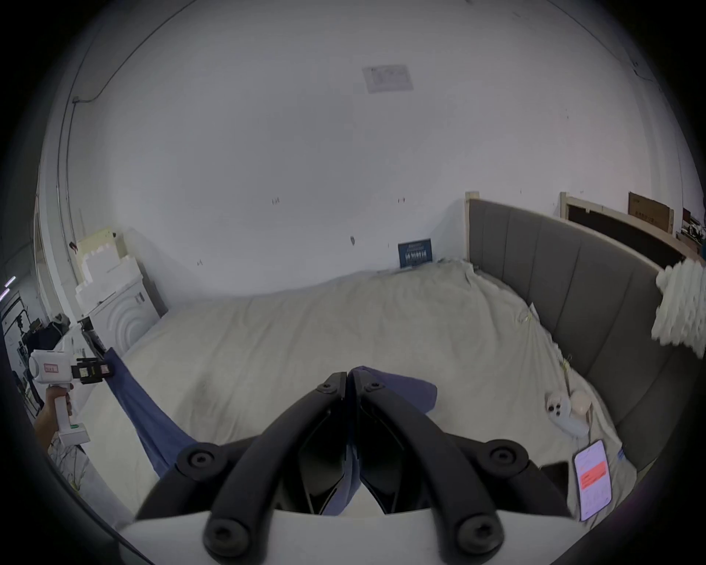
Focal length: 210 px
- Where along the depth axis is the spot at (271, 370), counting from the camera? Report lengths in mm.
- Roughly 561 mm.
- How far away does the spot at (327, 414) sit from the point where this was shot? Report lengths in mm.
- 71 mm, roughly.
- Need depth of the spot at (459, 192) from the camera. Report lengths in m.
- 0.920 m, roughly.
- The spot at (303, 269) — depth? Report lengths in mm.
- Close to 1112 mm.
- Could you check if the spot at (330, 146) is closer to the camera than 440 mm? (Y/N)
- N.
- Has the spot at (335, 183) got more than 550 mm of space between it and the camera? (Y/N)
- Y.
